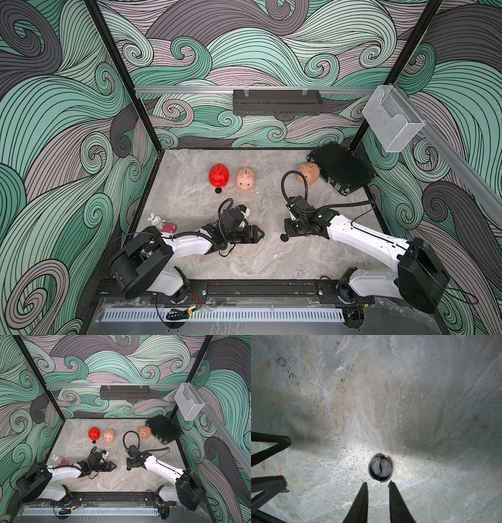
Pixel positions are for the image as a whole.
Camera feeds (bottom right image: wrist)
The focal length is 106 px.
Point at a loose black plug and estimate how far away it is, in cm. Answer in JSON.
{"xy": [380, 468], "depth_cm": 16.0}
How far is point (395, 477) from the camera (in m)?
0.161
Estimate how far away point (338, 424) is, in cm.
16.9
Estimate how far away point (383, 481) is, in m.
0.162
